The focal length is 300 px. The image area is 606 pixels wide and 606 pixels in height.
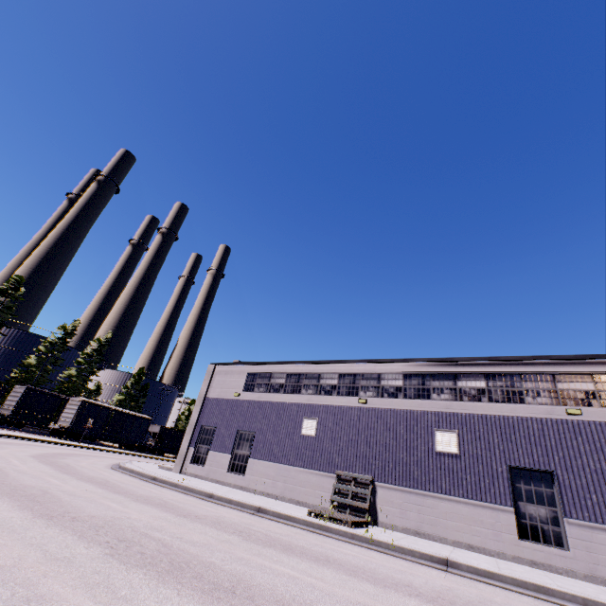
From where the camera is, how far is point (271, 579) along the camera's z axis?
527cm

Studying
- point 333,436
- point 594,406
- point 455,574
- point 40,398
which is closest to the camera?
point 455,574

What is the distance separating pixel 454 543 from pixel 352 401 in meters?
7.24

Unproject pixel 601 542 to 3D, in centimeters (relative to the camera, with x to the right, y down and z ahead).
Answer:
(1018, 814, 1032)

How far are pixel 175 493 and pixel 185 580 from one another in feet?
34.1

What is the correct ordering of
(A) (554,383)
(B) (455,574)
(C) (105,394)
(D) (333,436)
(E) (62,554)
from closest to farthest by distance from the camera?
1. (E) (62,554)
2. (B) (455,574)
3. (A) (554,383)
4. (D) (333,436)
5. (C) (105,394)

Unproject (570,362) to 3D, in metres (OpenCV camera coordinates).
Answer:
(11.69, 2.59, 13.24)

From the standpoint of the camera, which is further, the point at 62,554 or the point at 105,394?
the point at 105,394

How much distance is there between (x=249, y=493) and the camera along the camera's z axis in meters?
16.9

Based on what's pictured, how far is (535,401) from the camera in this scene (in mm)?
13258

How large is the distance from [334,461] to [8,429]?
124 ft

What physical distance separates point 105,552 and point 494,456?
14.1 meters

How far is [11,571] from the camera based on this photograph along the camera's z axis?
3717mm

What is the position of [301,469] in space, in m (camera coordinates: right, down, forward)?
(-0.08, 9.16, 16.70)

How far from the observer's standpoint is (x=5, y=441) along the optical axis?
21.6 metres

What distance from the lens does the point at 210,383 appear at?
77.6ft

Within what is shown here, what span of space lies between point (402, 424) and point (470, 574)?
686cm

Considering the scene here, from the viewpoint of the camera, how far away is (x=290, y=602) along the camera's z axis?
4457 mm

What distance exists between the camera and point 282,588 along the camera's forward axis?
4941mm

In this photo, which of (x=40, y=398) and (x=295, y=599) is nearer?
(x=295, y=599)

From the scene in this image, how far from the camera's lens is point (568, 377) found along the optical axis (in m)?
13.1

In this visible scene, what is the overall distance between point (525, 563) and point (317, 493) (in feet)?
28.4

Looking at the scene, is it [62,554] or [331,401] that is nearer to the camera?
[62,554]
